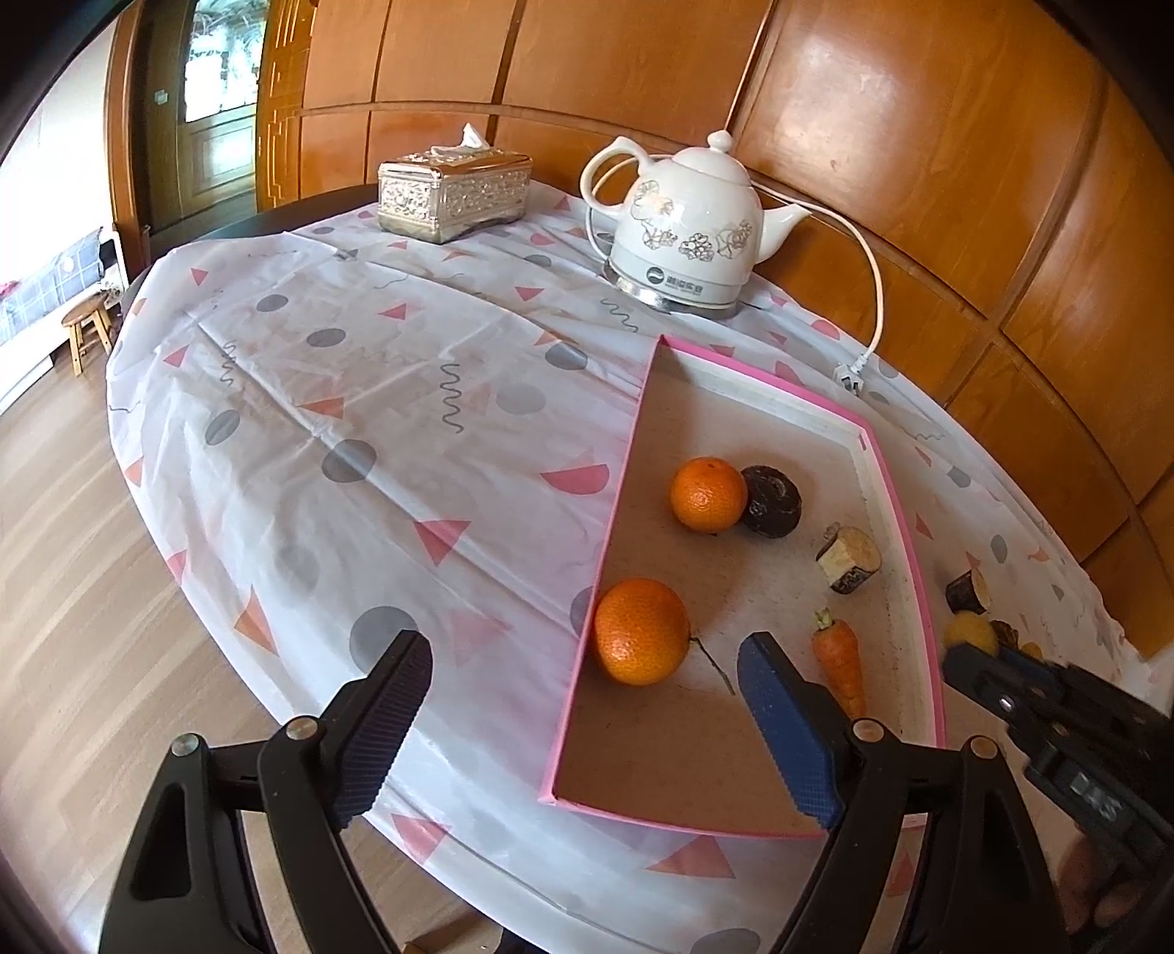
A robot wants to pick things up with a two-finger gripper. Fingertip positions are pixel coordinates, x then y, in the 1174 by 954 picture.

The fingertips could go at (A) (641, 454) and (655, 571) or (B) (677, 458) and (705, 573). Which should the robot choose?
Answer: B

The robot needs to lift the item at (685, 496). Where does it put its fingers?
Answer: [[651, 481], [746, 542]]

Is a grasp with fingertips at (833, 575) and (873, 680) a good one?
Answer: No

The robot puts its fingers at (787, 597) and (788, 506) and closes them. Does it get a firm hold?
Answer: No

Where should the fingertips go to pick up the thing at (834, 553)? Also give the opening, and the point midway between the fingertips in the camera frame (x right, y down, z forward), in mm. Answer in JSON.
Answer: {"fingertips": [[814, 530], [870, 600]], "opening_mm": 55, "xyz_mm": [151, 31, 231]}

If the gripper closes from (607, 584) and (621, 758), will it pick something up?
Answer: No

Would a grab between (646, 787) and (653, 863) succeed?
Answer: Yes

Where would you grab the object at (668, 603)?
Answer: [[499, 775], [700, 671]]

